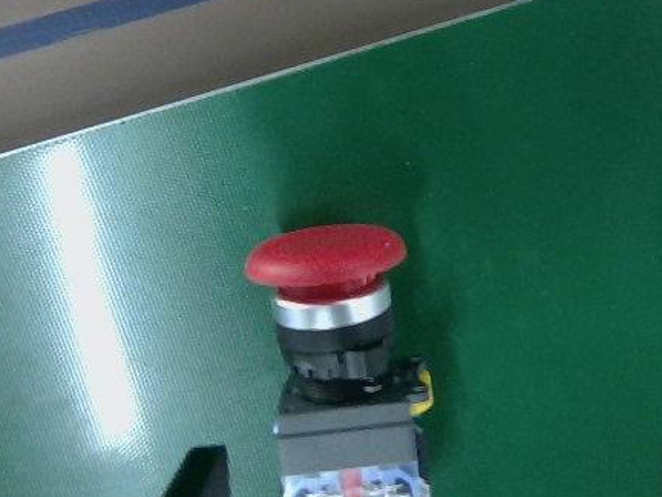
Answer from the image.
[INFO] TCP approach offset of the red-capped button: 0.6 centimetres.
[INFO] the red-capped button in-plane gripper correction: Left: 2.8 centimetres, up: 4.2 centimetres.
